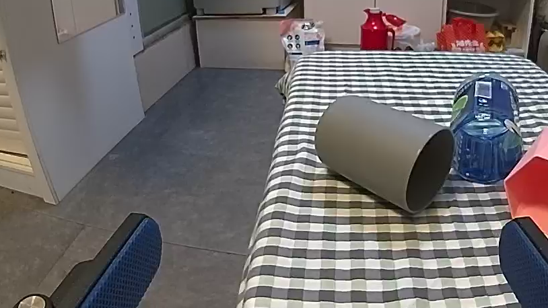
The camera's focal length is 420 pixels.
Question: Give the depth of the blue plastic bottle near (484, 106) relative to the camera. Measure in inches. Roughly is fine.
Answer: I'd estimate 14 inches.

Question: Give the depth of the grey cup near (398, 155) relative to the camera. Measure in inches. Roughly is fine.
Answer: I'd estimate 12 inches.

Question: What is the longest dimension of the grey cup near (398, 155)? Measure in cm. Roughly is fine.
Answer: I'd say 12 centimeters.

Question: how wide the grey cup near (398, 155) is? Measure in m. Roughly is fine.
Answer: About 0.07 meters, judging by the image.

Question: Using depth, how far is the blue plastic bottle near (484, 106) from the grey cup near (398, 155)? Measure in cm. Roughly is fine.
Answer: The distance is about 11 centimeters.

